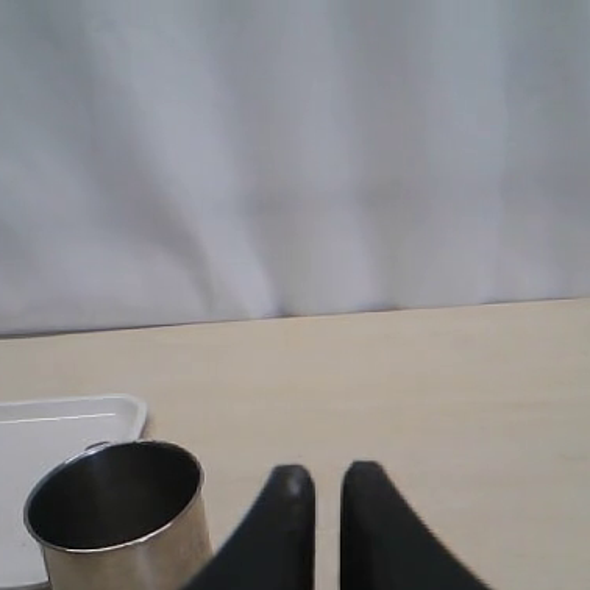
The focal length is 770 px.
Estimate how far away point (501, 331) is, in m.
0.658
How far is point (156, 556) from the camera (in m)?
0.340
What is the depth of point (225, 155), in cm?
65.6
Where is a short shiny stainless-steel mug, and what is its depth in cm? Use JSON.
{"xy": [117, 515], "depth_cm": 41.0}
